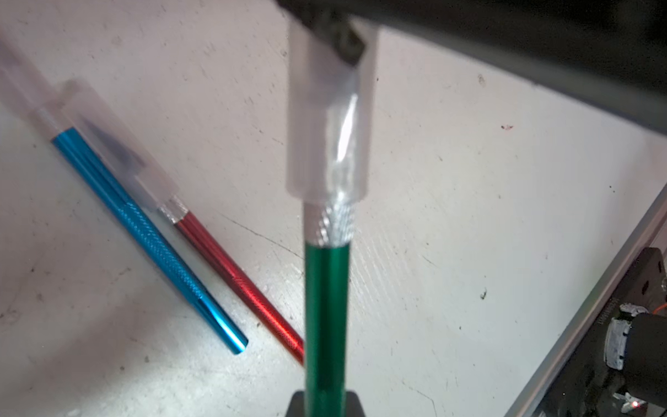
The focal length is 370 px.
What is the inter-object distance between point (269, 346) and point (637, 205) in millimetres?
358

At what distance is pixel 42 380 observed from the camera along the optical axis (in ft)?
0.368

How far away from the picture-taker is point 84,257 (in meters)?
0.118

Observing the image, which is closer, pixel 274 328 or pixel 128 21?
pixel 128 21

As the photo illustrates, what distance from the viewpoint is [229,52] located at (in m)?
0.143

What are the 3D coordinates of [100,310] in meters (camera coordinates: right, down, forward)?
(-0.078, 0.032, 0.120)

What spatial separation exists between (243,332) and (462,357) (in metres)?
0.135

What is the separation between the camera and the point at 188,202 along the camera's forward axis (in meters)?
0.135

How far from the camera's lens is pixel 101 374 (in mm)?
121

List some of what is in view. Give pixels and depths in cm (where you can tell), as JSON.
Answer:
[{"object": "translucent protective cap", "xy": [325, 132]}, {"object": "capped red knife", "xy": [242, 292], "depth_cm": 14.3}, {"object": "capped blue knife", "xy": [157, 241], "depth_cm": 12.6}]

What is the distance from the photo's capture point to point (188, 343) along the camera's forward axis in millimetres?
136

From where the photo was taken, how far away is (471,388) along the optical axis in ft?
0.726

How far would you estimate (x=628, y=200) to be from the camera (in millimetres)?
331

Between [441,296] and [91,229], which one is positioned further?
[441,296]

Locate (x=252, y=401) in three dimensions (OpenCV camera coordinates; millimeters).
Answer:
(-33, 73, 149)

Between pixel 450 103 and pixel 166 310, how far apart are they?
174mm

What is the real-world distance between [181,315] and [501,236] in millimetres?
192

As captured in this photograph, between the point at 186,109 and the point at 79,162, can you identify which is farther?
the point at 186,109
